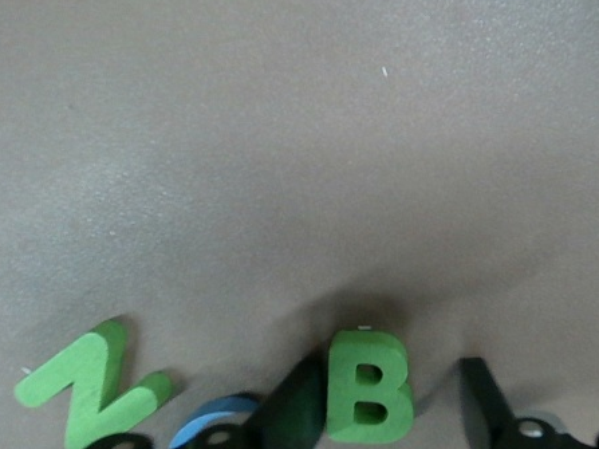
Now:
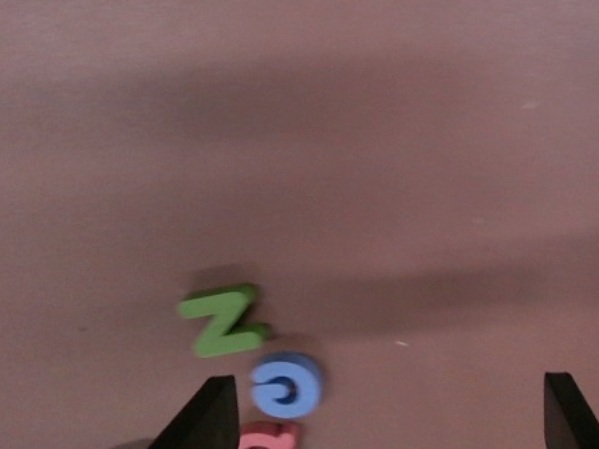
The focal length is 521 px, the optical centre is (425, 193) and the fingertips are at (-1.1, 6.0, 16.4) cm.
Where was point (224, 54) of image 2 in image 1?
out of view
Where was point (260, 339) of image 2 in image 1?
[158, 395]
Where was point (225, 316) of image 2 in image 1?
[90, 379]
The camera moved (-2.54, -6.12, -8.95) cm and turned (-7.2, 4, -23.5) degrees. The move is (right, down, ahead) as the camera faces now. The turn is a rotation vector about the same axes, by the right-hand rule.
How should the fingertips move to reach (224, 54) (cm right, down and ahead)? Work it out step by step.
Match in image 1: out of view, so can't triangulate
Depth by eye ~ 20.3 cm
Right of the camera = (x - centre x) * depth / focal length = (224 - 425) * 20.3 / 521 = -7.8 cm
Down from the camera = (y - centre y) * depth / focal length = (54 - 193) * 20.3 / 521 = -5.4 cm
From the fingertips = (right, down, depth) - fingertips = (-7.8, -5.4, 20.3) - (-1.1, 6.0, 16.4) = (-6.7, -11.4, 3.9) cm
Would the fingertips close on that exact spot? no
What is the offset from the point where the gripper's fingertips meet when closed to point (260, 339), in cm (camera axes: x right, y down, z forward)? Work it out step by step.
Match in image 1: (158, 395)
Lens distortion: small
With the camera's turn undone = (158, 395) rotated by (7.2, -4, 23.5) degrees = (72, 201)
Shift in x = 72 - 260 = -188 px
Pixels from centre = 72 - 425 = -353 px
Depth = (focal length * move right - pixels from centre * move ahead) / shift = (521 * (-2.54) - (-353) * (-8.95)) / (-188) = (-1323.34 - 3159.35) / (-188) = -4482.69 / (-188) = 23.8 cm
Right of the camera = (x - centre x) * depth / focal length = (260 - 425) * 23.8 / 521 = -7.5 cm
Down from the camera = (y - centre y) * depth / focal length = (339 - 193) * 23.8 / 521 = 6.7 cm
From the fingertips = (right, down, depth) - fingertips = (-7.5, 6.7, 23.8) - (-1.1, 6.0, 16.4) = (-6.4, 0.7, 7.4) cm
Would the fingertips close on that exact spot? no
